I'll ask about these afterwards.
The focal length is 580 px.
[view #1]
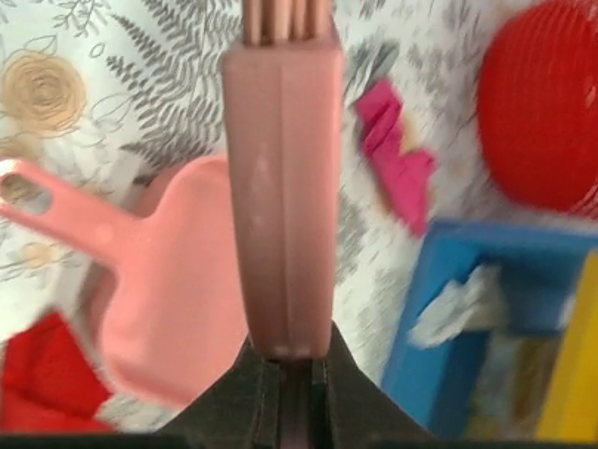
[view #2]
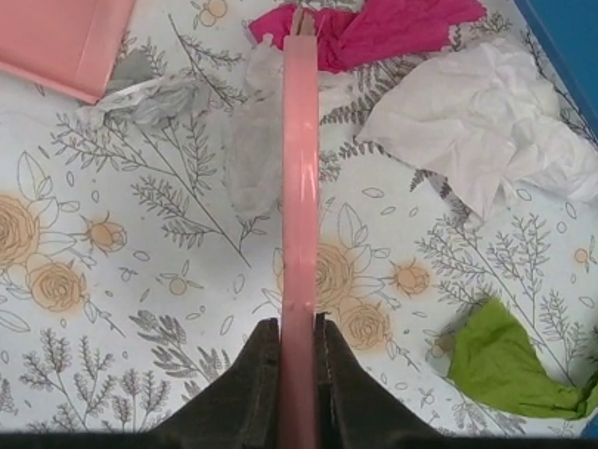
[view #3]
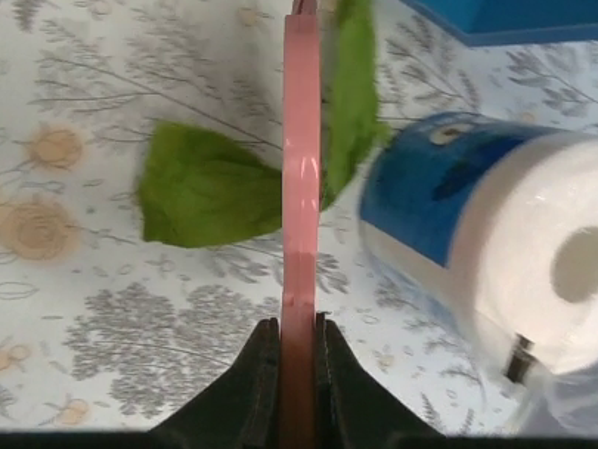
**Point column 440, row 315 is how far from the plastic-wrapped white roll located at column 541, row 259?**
2.0 inches

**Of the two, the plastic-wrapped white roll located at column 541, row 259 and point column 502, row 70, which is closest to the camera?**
the plastic-wrapped white roll located at column 541, row 259

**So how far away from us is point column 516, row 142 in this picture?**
9.7 inches

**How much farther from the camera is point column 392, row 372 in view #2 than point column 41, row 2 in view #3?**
3.6 inches

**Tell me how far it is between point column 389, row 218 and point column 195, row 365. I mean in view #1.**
6.9 inches

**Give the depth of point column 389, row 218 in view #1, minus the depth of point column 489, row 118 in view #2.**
4.6 inches

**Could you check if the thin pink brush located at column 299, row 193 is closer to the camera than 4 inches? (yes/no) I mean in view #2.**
no

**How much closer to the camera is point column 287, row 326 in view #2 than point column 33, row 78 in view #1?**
5.9 inches

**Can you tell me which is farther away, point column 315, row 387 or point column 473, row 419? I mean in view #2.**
point column 473, row 419

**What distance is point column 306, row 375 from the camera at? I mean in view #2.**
4.3 inches

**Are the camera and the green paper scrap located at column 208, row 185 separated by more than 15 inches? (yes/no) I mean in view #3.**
no

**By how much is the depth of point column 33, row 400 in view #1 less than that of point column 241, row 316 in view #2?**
1.8 inches

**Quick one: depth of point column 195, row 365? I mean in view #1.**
13.5 inches

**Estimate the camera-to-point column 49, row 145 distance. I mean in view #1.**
11.5 inches

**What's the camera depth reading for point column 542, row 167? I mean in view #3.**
8.7 inches

